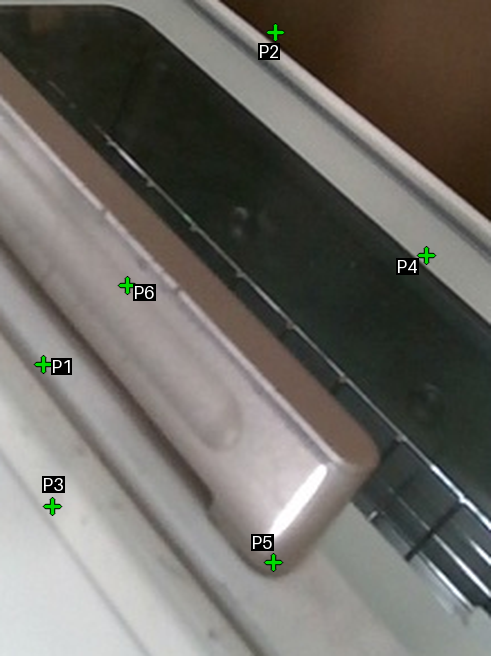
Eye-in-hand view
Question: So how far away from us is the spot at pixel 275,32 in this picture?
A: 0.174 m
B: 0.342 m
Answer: B: 0.342 m

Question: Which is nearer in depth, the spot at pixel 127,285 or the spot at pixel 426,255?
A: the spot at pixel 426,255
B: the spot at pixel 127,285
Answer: B: the spot at pixel 127,285

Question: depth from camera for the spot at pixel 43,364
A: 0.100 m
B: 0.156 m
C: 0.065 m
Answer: B: 0.156 m

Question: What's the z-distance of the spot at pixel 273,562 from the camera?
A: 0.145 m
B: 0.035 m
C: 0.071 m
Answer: A: 0.145 m

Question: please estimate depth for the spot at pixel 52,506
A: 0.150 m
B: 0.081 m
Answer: A: 0.150 m

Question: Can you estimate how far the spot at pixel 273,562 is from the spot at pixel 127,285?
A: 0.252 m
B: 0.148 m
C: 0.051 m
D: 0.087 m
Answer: C: 0.051 m

